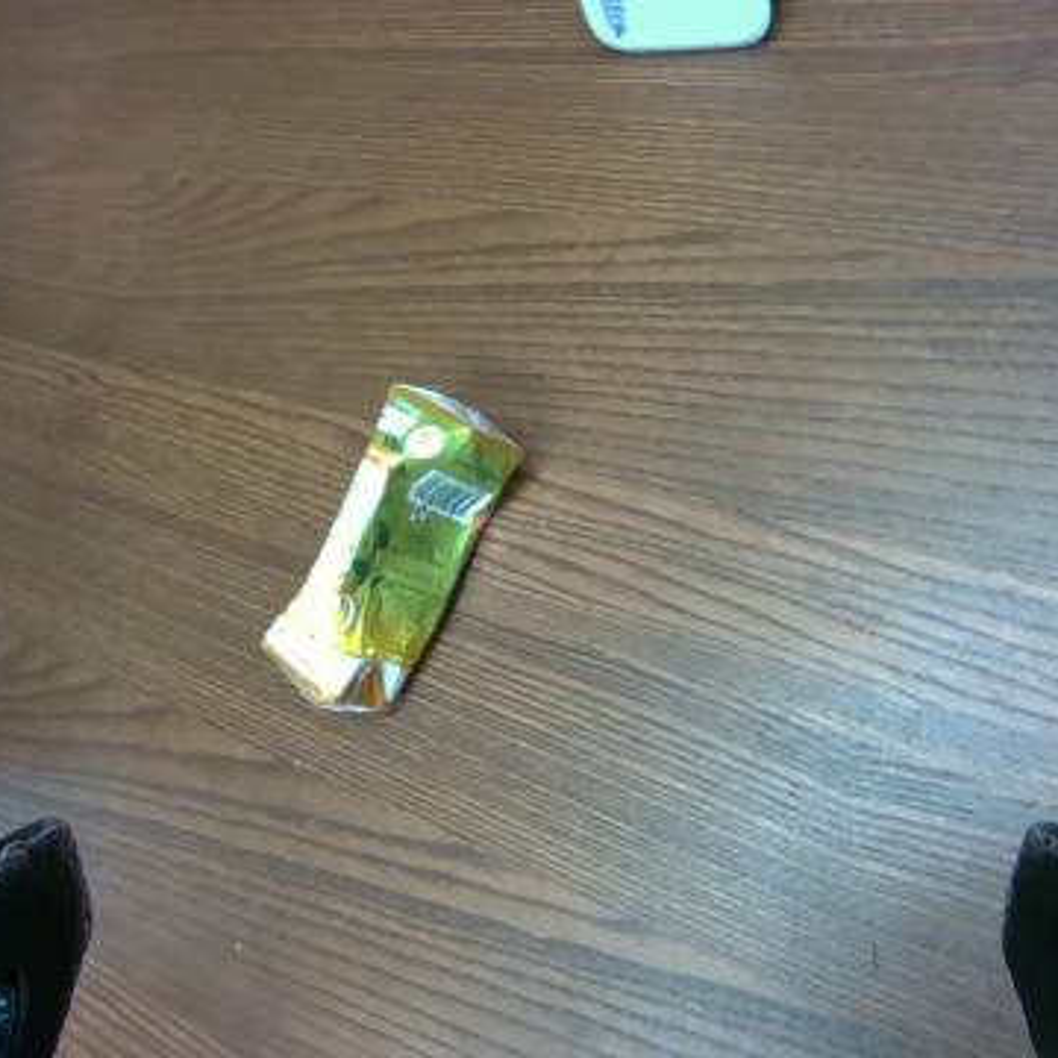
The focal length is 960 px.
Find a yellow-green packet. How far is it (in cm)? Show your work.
Location: (351, 633)
Edges: (315, 703), (465, 407)
Span in the image = √((465 − 315)² + (703 − 407)²) = 332 px
True span ≈ 13.6 cm
Depth = focal length × true span / span in the image = 960 × 13.6 / 332 = 39.3 cm
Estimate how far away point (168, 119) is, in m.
0.59
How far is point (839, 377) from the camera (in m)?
0.39
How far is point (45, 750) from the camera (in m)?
0.50
